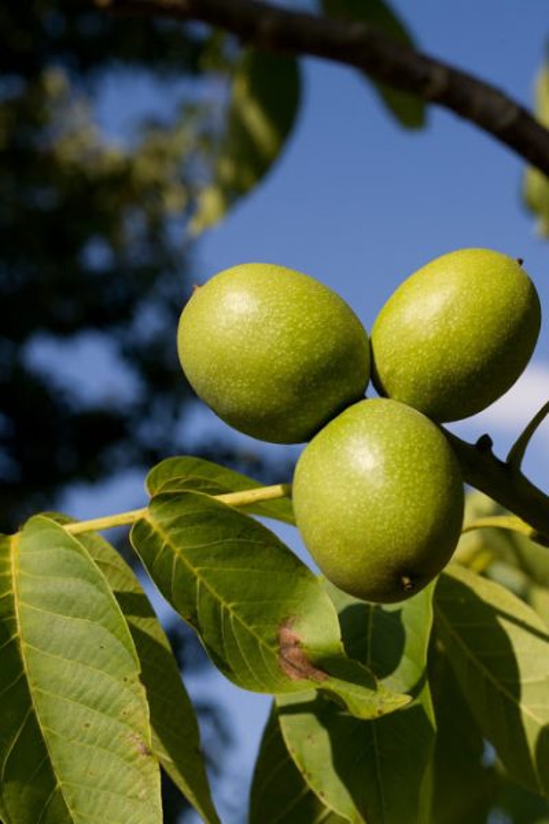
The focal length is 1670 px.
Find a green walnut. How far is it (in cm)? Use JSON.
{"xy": [379, 500], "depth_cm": 38.8}
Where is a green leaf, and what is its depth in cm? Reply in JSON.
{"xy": [251, 602], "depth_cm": 40.1}
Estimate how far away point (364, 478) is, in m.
0.391
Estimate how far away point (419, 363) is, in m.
0.407
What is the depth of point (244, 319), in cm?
40.9
